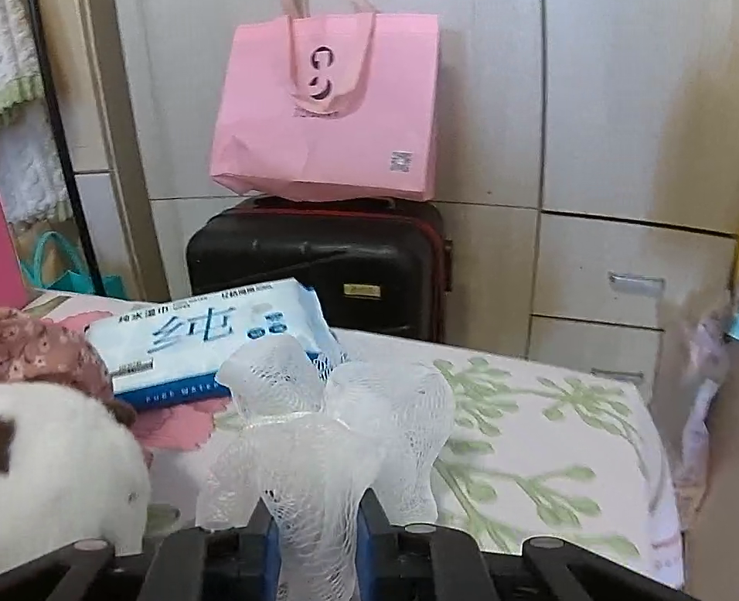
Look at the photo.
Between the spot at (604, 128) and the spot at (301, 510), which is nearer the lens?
Pretty sure it's the spot at (301, 510).
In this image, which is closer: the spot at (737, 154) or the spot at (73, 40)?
Should be the spot at (737, 154).
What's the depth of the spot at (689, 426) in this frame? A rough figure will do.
Maybe 78 cm.
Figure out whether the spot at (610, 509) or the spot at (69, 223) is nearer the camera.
That's the spot at (610, 509).
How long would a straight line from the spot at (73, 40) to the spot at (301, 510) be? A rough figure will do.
Estimated: 123 cm.
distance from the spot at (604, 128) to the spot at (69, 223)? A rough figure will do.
Around 113 cm, point to point.
